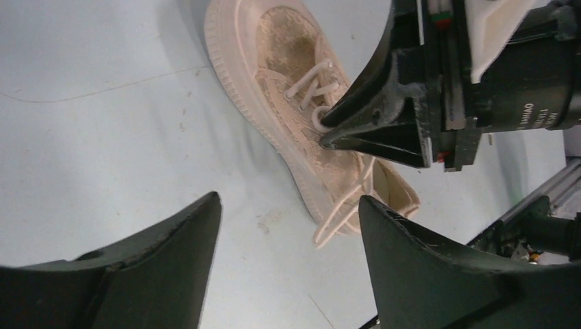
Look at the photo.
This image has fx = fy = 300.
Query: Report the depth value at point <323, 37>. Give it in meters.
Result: Around 0.247 meters.
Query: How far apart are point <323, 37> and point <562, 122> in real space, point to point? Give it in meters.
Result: Around 0.174 meters.
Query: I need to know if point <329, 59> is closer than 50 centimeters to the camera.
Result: Yes.
